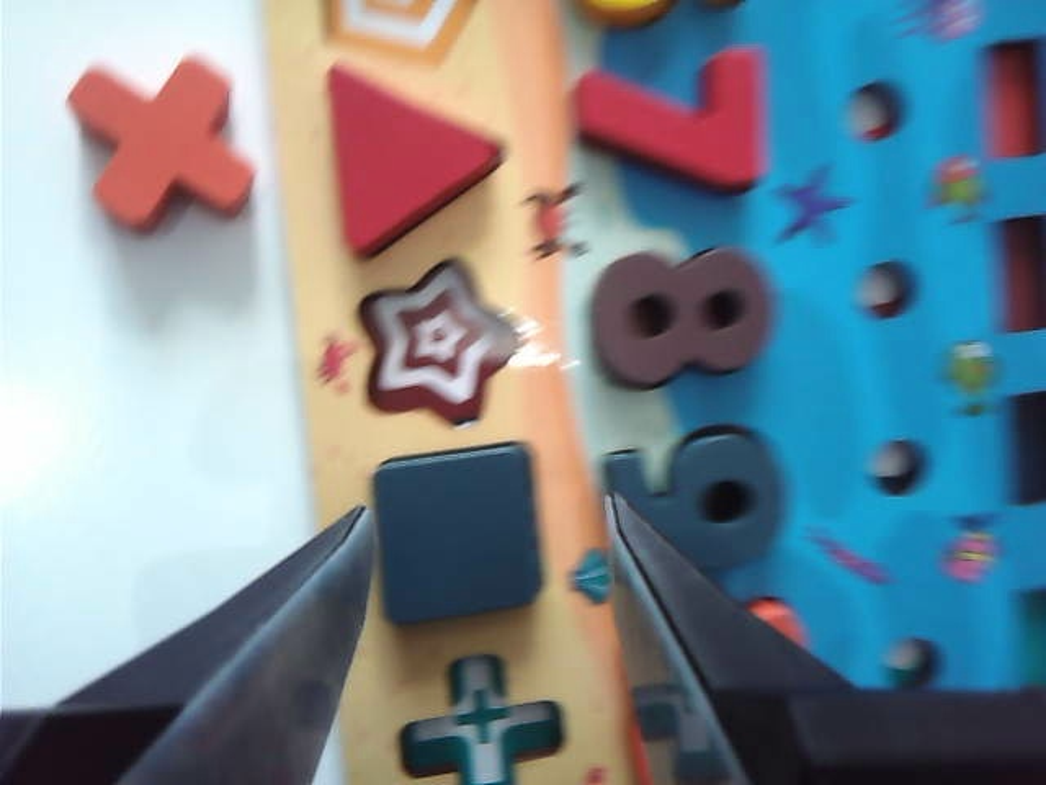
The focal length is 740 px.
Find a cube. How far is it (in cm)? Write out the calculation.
Position in the image: (458, 530)
Opposite edges: (446, 452), (468, 616)
Apparent span = sqrt((468 - 446)**2 + (616 - 452)**2) = 165 px
Physical span ~ 3.2 cm
Depth = focal length * physical span / apparent span = 740 * 3.2 / 165 = 14.4 cm
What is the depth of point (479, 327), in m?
0.16
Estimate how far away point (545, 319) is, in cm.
16.2
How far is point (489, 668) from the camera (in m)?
0.16
